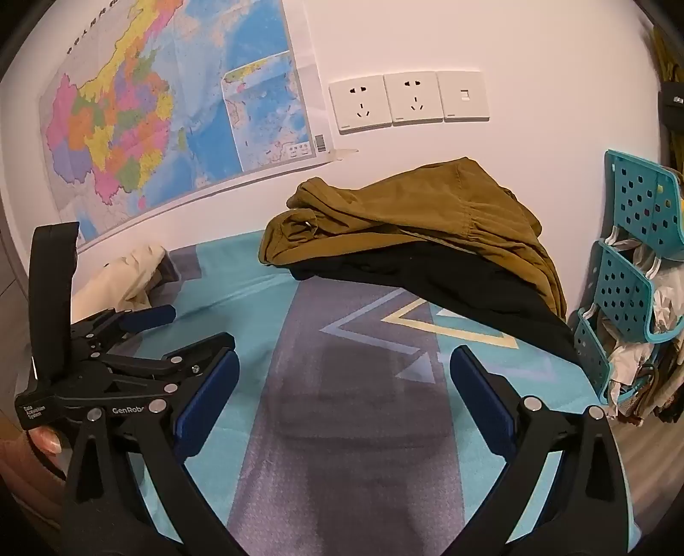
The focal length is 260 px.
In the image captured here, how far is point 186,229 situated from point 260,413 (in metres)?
0.438

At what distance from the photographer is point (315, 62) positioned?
310 mm

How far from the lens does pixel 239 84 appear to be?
0.328 m

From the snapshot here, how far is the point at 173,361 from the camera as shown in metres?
0.089

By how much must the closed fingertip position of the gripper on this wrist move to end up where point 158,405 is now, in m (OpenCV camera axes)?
(-0.059, 0.004, -0.068)

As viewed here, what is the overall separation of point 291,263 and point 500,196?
30.3 centimetres

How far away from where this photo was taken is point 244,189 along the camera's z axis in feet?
1.409

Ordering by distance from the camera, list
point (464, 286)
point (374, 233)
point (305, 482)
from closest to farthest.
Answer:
point (305, 482)
point (464, 286)
point (374, 233)

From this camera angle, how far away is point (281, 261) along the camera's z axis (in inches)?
14.42

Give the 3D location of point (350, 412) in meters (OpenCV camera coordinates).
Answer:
(0.007, 0.105, 0.186)

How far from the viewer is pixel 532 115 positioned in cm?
30.3

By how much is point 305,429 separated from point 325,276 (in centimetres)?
22.5

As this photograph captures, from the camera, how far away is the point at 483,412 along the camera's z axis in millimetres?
80

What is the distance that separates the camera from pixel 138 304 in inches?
14.20

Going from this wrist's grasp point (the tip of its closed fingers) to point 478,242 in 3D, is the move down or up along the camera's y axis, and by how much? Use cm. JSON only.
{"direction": "up", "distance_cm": 7.6}

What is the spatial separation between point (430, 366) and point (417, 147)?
328 mm

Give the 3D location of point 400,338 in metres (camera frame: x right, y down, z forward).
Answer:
(0.057, 0.059, 0.246)

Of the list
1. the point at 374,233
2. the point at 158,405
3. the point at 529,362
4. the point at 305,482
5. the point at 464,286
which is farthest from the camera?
the point at 374,233

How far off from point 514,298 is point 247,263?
42.0 centimetres

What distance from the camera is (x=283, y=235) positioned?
1.202 feet

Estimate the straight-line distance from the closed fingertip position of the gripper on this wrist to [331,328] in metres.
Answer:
0.151

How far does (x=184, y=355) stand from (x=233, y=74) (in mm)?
449

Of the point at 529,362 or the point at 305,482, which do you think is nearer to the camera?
the point at 305,482

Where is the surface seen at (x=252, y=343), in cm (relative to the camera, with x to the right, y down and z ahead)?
(-10.0, 7.5, 27.7)

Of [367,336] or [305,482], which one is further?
[367,336]

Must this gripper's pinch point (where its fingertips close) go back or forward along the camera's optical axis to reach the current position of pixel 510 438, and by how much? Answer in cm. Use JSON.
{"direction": "back", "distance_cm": 7.1}
